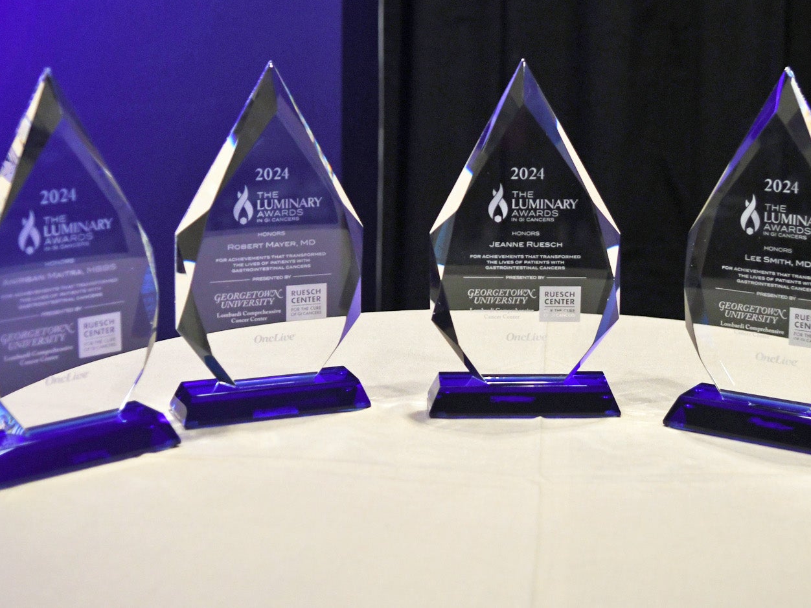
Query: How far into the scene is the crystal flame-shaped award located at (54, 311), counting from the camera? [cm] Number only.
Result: 90.4
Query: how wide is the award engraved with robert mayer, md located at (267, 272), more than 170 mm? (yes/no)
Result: no
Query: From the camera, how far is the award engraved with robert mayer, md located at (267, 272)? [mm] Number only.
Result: 998
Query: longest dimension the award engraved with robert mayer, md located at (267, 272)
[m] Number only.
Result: 0.257
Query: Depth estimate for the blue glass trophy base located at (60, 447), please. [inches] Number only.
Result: 35.1
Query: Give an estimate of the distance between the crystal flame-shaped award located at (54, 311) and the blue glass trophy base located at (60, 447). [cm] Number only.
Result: 9.0
